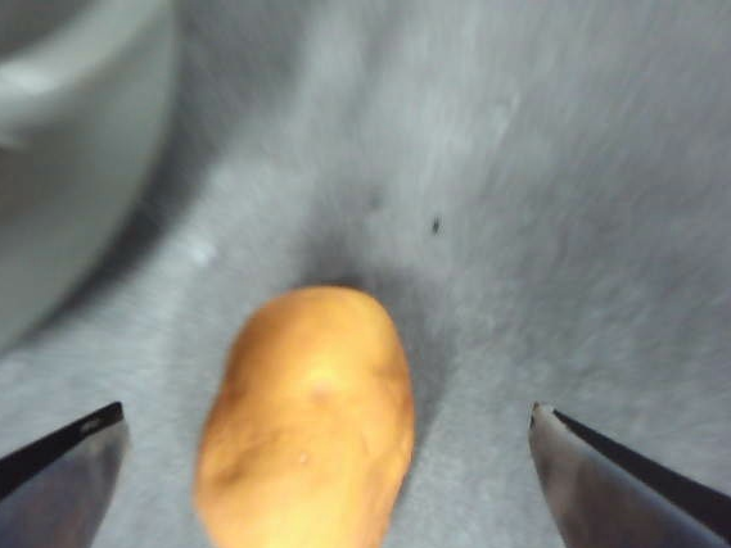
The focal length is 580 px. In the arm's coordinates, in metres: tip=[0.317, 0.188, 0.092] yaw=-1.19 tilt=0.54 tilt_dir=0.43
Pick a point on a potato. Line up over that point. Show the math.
Potato: at (310, 430)
Where the gripper would land: (331, 417)
Gap right in the picture ≈ -0.006 m
Gap up in the picture ≈ -0.003 m
Picture right, in the arm's axes = (cos(yaw), sin(yaw)) = (cos(-1.19), sin(-1.19)) = (0.372, -0.928)
Picture up, in the arm's axes = (-sin(yaw), cos(yaw)) = (0.928, 0.372)
Move = gap right * picture right + gap up * picture up = -0.006 * (0.372, -0.928) + (-0.003) * (0.928, 0.372) = (-0.005, 0.004) m
New position = tip + move = (0.317, 0.188) + (-0.005, 0.004) = (0.312, 0.192) m
Length of the move = sqrt((-0.005)^2 + 0.004^2) = 0.006 m
Lined up before moving (within 0.02 m)? 0.006 < 0.02, so yes
